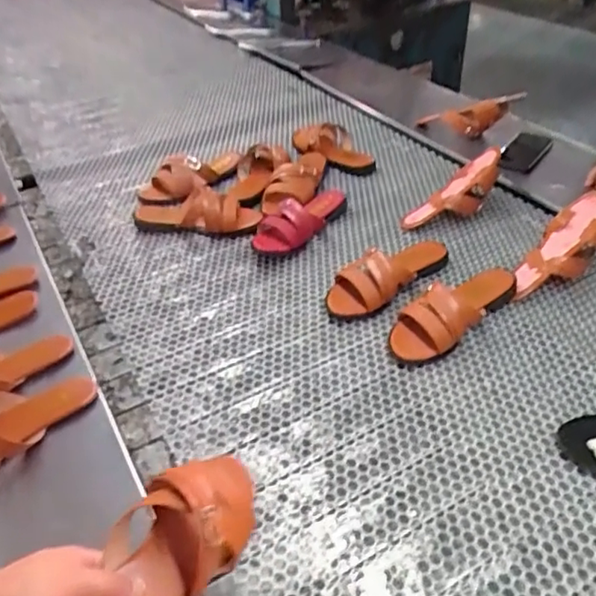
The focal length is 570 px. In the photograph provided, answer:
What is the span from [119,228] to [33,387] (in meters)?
0.434

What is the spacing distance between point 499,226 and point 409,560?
0.651m

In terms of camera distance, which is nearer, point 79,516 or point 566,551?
point 566,551

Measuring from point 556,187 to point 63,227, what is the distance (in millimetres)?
991

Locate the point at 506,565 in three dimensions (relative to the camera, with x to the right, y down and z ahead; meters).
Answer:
(0.214, 0.275, 0.582)

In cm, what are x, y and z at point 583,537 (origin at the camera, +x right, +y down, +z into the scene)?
(30.3, 25.4, 60.2)

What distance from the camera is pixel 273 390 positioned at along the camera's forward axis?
77.2cm

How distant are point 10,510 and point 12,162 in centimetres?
98.9

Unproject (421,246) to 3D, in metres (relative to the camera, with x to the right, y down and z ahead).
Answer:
(0.206, -0.085, 0.945)

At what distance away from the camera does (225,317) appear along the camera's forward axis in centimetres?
89.5

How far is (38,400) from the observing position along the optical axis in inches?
28.66

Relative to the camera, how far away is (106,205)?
1.199 m

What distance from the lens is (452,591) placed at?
0.566 metres

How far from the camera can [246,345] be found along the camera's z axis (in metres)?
0.839

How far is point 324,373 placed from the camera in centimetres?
79.0

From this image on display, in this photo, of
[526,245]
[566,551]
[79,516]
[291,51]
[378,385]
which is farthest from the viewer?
[291,51]

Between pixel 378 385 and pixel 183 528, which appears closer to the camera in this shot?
pixel 183 528

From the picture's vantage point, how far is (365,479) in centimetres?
66.6

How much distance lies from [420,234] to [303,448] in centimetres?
51.0

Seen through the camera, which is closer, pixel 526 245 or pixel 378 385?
pixel 378 385

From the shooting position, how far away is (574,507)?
24.62 inches

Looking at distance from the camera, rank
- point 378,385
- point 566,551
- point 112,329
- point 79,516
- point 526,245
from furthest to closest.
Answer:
1. point 526,245
2. point 112,329
3. point 378,385
4. point 79,516
5. point 566,551

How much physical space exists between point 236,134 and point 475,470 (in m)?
1.084
